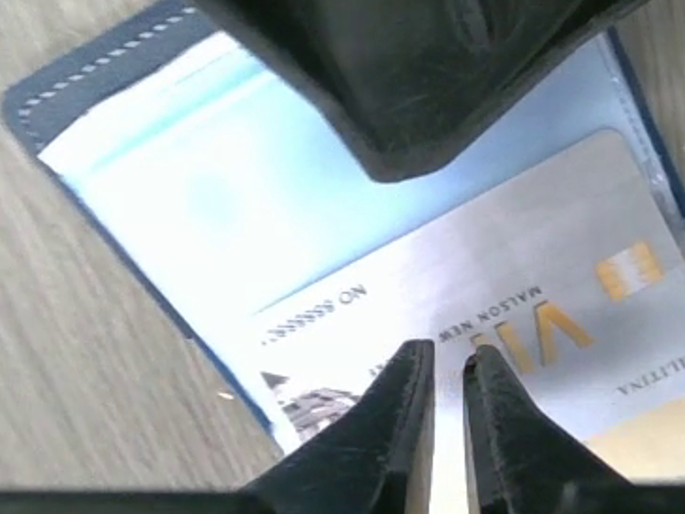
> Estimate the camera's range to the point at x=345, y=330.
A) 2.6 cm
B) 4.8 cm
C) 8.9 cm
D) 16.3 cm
D
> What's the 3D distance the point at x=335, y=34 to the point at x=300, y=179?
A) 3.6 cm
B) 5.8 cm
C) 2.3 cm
B
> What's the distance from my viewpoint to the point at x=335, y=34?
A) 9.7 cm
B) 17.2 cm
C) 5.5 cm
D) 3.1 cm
A
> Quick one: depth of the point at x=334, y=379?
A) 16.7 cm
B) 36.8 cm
A
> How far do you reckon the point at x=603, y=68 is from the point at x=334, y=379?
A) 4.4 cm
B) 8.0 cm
B
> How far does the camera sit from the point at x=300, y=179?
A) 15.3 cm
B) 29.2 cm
A
